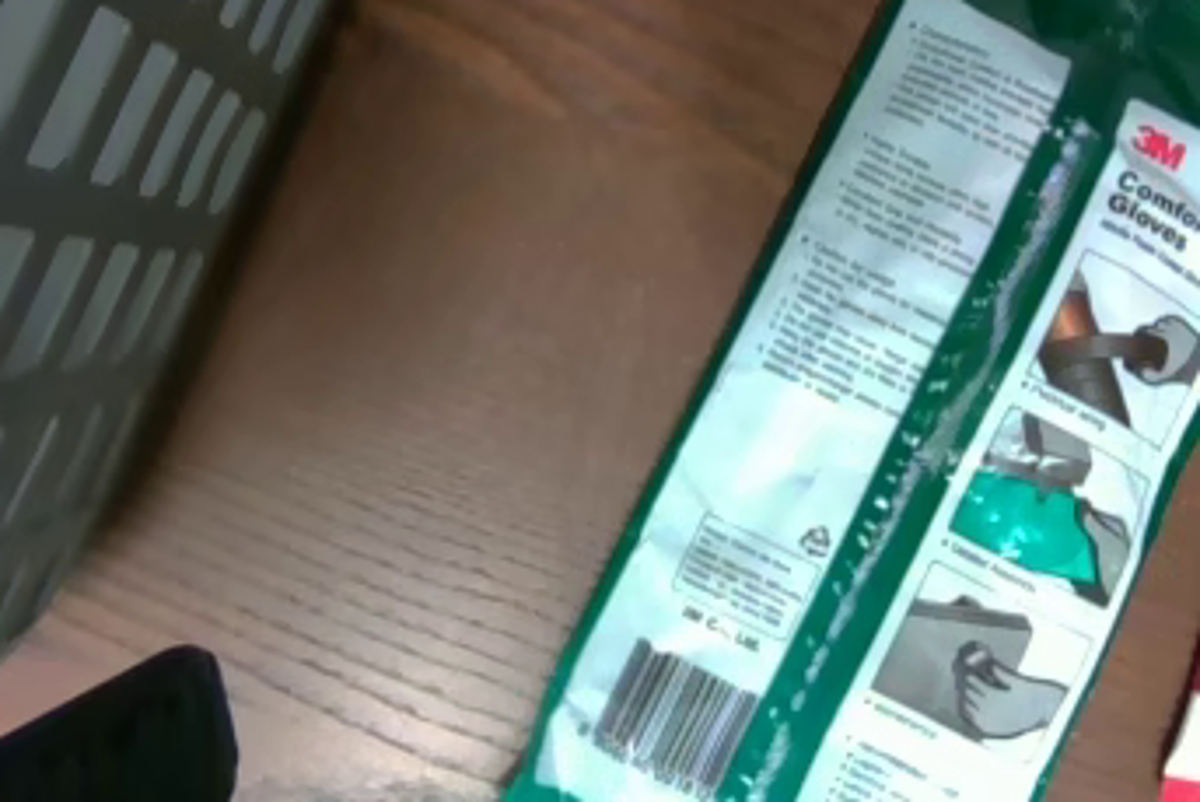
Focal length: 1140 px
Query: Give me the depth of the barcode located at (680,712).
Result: 30.1 cm
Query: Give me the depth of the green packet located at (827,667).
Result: 30.5 cm
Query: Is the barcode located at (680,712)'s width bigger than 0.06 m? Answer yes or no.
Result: no
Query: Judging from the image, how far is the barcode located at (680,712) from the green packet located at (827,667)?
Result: 4.1 cm
